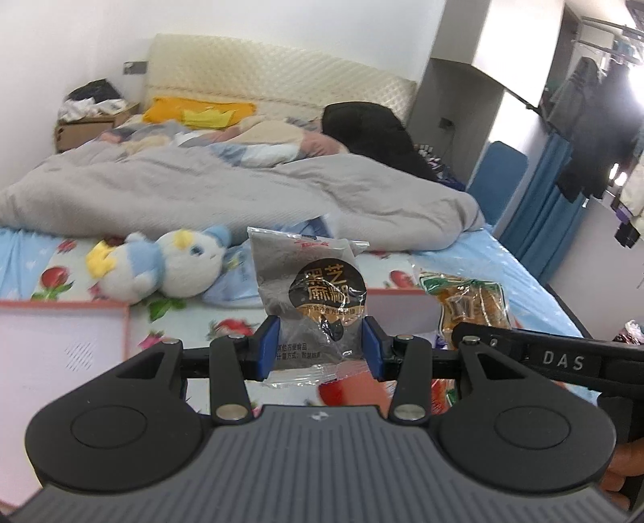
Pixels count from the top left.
the spot at (x=377, y=62) vs the spot at (x=297, y=212), which is further away The spot at (x=377, y=62) is deeper.
Which is closer: the spot at (x=472, y=48), the spot at (x=535, y=431)? That's the spot at (x=535, y=431).
What's the z-distance of the spot at (x=135, y=239) from the camera? Use metres. 0.46 m or so.
